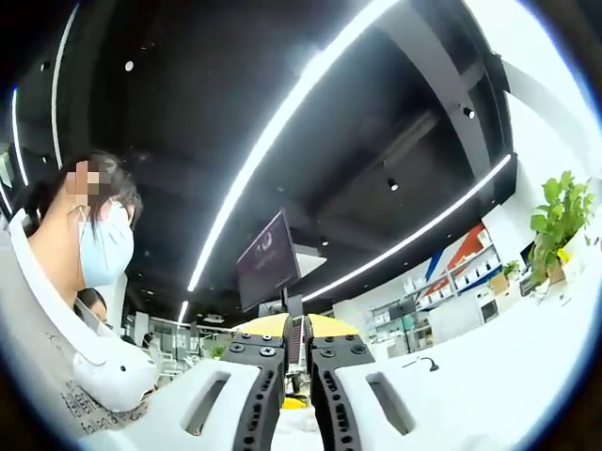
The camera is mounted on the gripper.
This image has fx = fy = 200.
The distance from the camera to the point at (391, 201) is 10.5 feet.
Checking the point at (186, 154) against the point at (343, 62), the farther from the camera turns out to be the point at (186, 154).
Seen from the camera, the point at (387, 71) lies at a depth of 5.3 feet.
